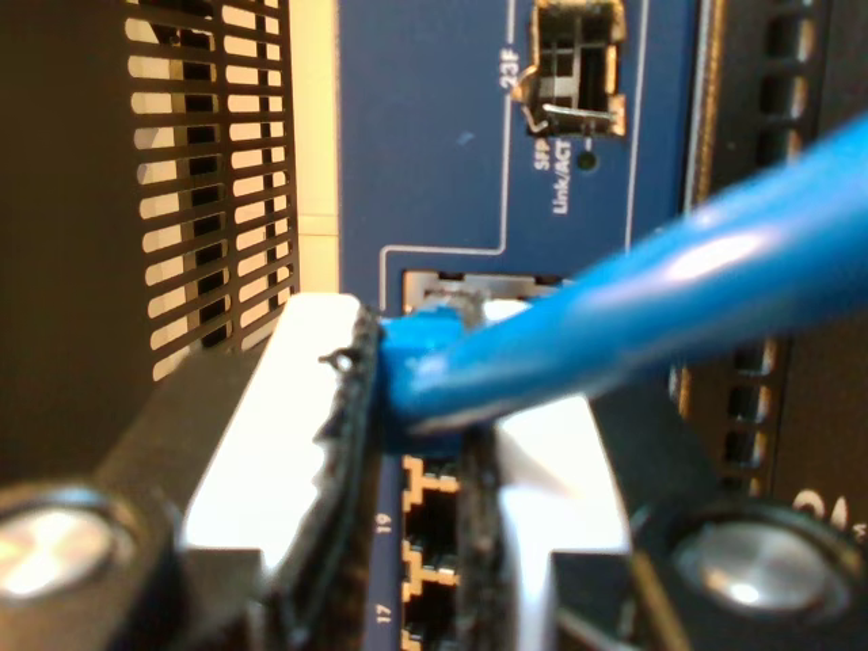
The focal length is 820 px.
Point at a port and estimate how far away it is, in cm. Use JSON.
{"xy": [567, 94], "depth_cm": 9.9}
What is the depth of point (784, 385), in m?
0.093
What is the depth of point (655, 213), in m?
0.100
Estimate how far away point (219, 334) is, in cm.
41.8
